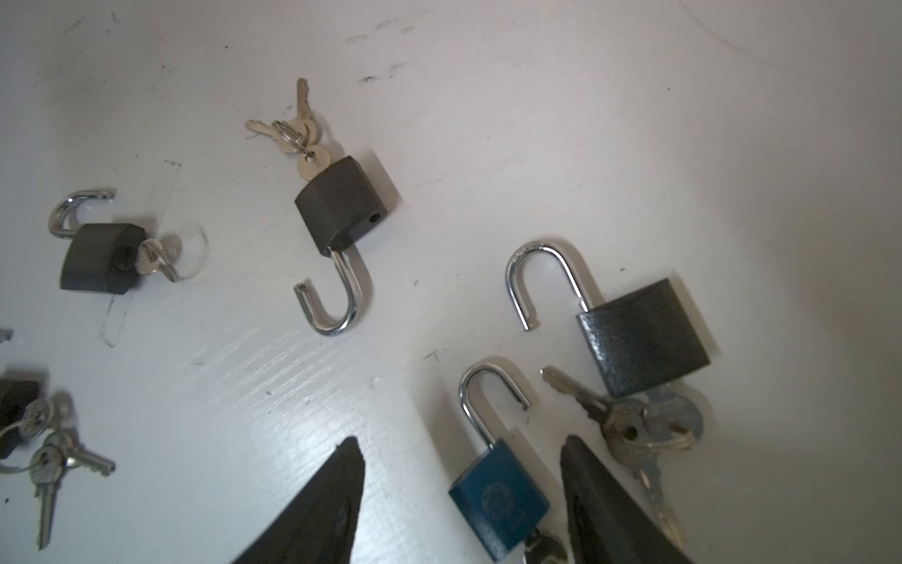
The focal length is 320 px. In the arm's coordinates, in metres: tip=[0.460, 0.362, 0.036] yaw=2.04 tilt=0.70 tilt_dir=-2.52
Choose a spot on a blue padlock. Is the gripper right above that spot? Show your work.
Blue padlock: pixel (497, 503)
Where the gripper would land: (467, 432)
Offset right in the image: about 0.011 m
Offset up in the image: about -0.018 m
Image right, in the arm's axes = (cos(yaw), sin(yaw)) = (cos(2.04), sin(2.04)) = (-0.452, 0.892)
Image up, in the arm's axes = (-sin(yaw), cos(yaw)) = (-0.892, -0.452)
Move = offset right * image right + offset up * image up = 0.011 * (-0.452, 0.892) + (-0.018) * (-0.892, -0.452) = (0.011, 0.018) m
Goal = tip + move = (0.460, 0.362) + (0.011, 0.018) = (0.471, 0.380) m
Distance to move = sqrt(0.011^2 + 0.018^2) = 0.021 m
Lined up (within 0.02 m)? 0.021 >= 0.02, so no
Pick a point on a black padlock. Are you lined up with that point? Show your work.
Black padlock: pixel (644, 341)
Where the gripper would land: (467, 432)
Offset right in the image: about 0.061 m
Offset up in the image: about 0.031 m
Image right, in the arm's axes = (cos(yaw), sin(yaw)) = (cos(2.04), sin(2.04)) = (-0.452, 0.892)
Image up, in the arm's axes = (-sin(yaw), cos(yaw)) = (-0.892, -0.452)
Move = offset right * image right + offset up * image up = 0.061 * (-0.452, 0.892) + 0.031 * (-0.892, -0.452) = (-0.055, 0.040) m
Goal = tip + move = (0.460, 0.362) + (-0.055, 0.040) = (0.405, 0.402) m
Distance to move = sqrt((-0.055)^2 + 0.040^2) = 0.068 m
Lined up (within 0.02 m)? 0.068 >= 0.02, so no
